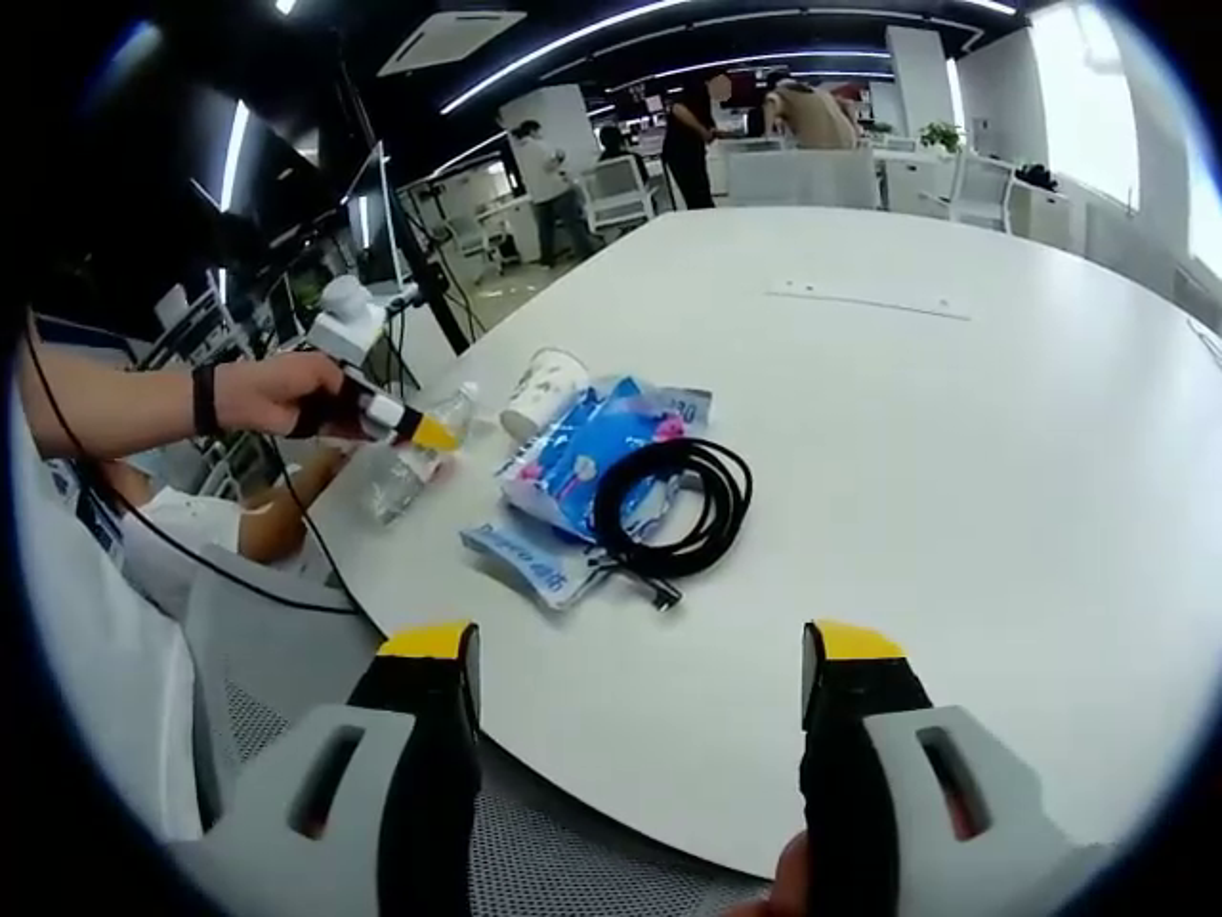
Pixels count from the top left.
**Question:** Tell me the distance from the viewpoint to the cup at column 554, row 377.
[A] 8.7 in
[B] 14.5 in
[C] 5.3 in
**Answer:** [B]

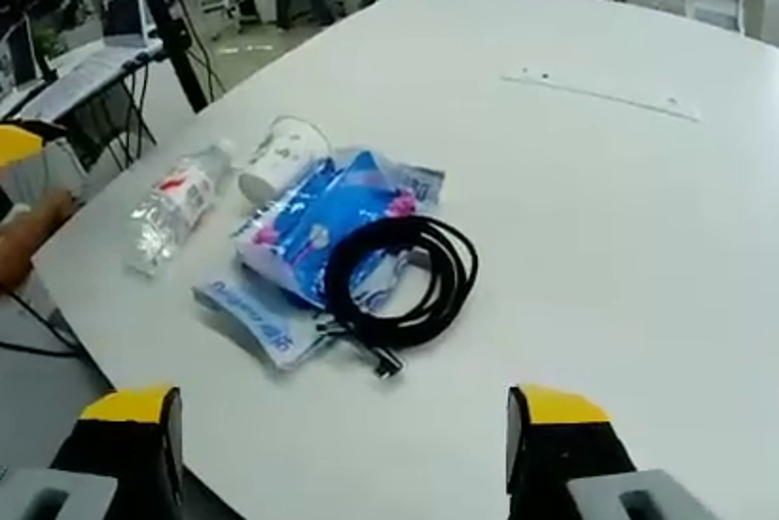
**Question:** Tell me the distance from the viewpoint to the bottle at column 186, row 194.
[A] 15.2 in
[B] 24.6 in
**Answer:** [A]

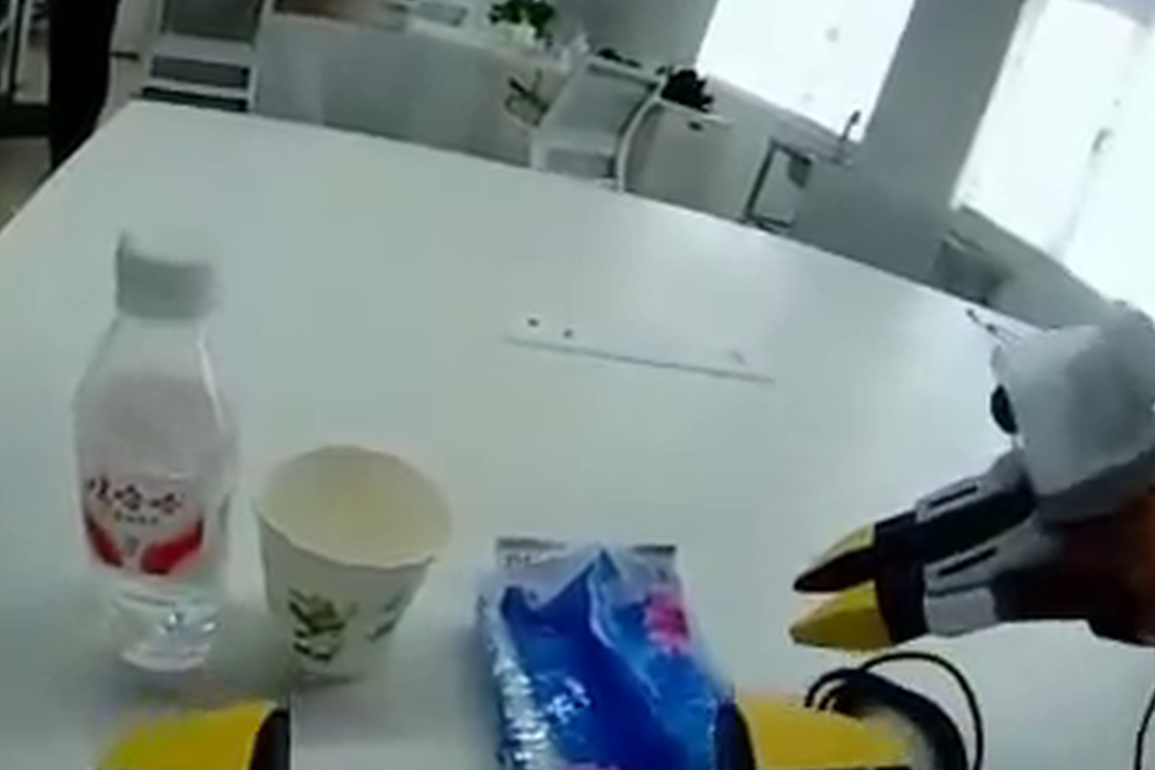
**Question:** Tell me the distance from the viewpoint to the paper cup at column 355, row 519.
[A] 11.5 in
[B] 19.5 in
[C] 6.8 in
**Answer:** [A]

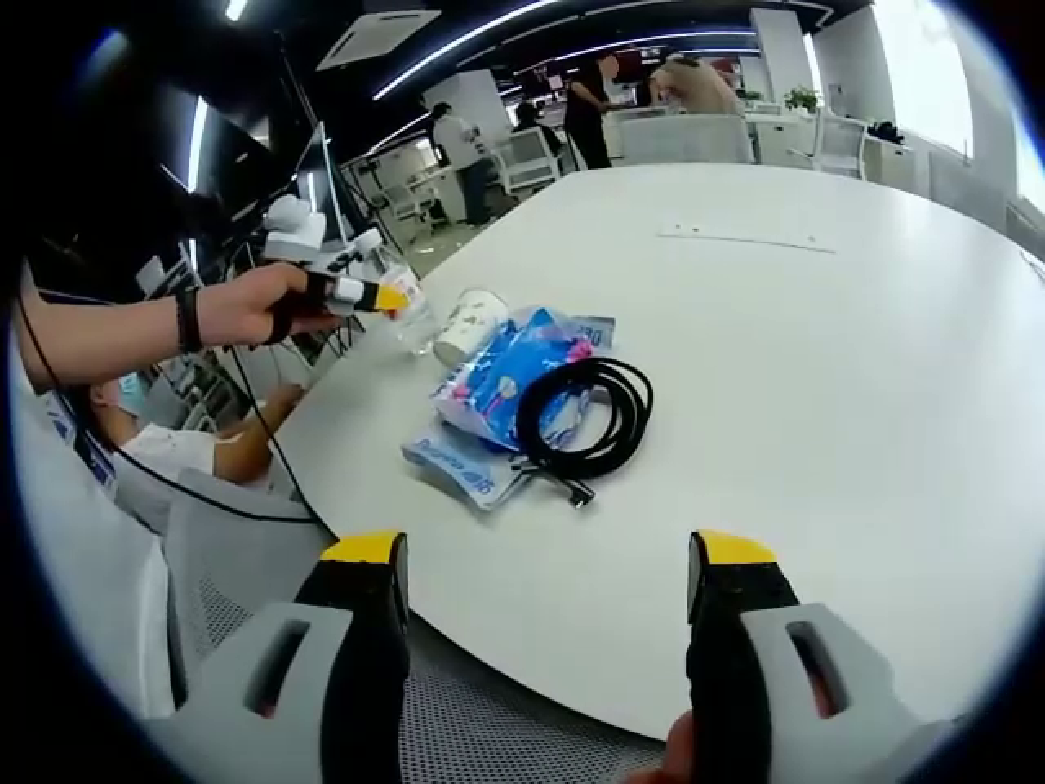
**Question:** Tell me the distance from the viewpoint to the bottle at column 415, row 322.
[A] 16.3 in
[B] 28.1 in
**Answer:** [A]

